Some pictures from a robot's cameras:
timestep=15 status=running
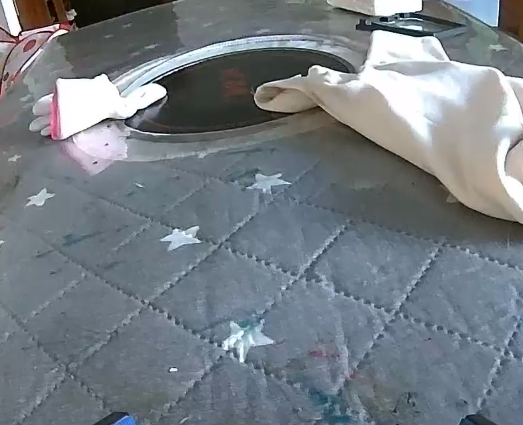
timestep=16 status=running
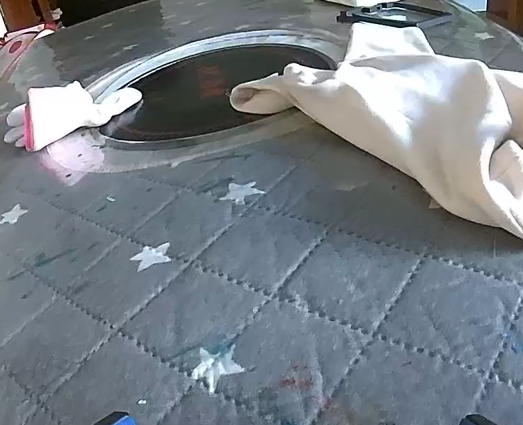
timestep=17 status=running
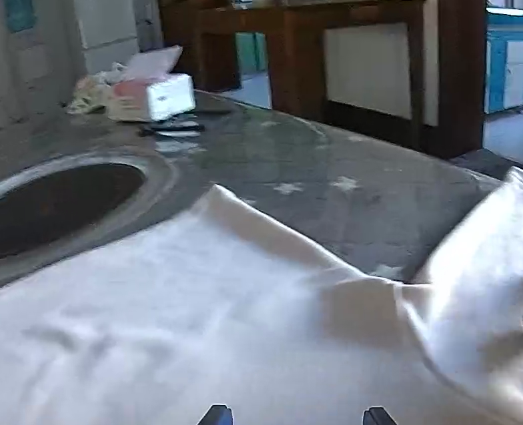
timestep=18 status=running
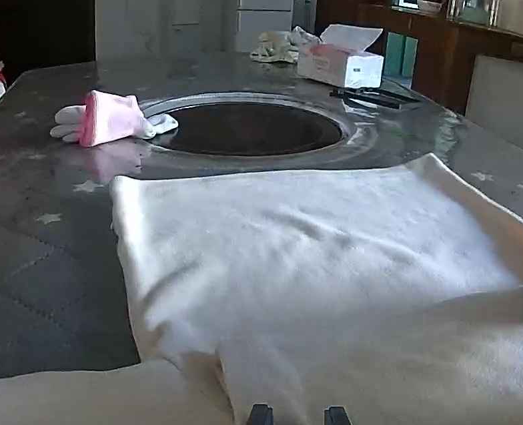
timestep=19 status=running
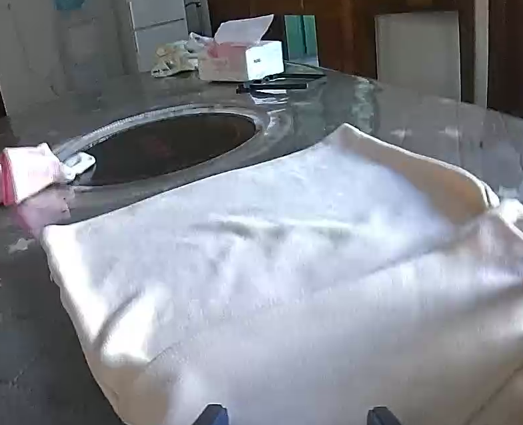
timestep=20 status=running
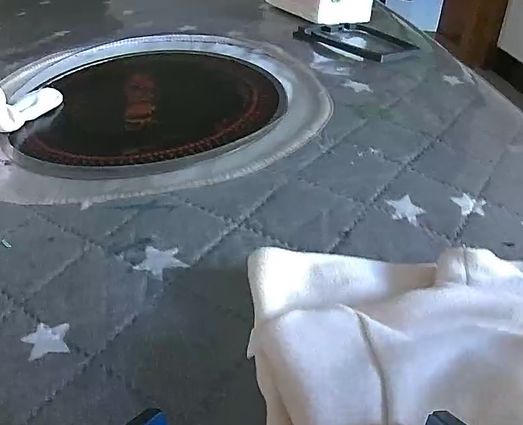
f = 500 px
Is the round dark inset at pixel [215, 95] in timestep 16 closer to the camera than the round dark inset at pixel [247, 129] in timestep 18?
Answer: yes
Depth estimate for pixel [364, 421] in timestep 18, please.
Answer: approx. 6.7 inches
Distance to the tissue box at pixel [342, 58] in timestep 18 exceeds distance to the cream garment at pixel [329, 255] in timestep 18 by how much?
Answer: approx. 17.7 inches
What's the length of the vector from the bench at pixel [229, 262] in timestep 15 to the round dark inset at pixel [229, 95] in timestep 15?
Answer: approx. 9.7 inches
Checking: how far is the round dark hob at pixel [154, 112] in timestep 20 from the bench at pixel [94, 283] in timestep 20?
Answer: approx. 7.2 inches
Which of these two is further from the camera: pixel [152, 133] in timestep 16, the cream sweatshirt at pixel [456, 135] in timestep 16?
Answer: pixel [152, 133] in timestep 16
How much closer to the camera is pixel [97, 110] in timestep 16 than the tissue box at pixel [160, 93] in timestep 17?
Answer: 10.3 inches
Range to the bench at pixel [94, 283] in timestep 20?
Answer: approx. 9.0 inches
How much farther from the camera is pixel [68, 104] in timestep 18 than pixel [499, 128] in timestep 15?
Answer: 15.7 inches
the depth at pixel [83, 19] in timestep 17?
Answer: approx. 141.6 inches
